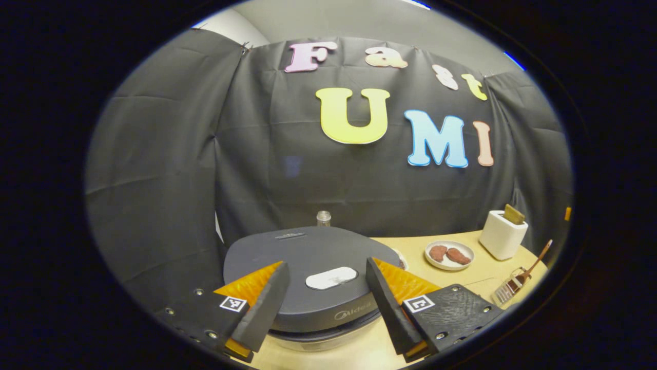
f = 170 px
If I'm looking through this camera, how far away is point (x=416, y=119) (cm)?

Approximately 66.9 centimeters.

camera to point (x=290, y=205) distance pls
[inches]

It's roughly 29.7 inches from the lens.

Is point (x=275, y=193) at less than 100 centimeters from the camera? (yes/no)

Yes

